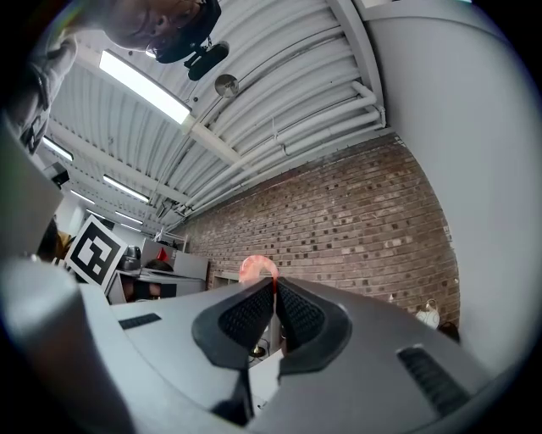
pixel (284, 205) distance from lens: 1.344 metres
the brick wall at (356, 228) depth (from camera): 0.861 metres
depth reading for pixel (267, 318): 0.088 metres
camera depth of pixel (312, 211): 1.125 metres
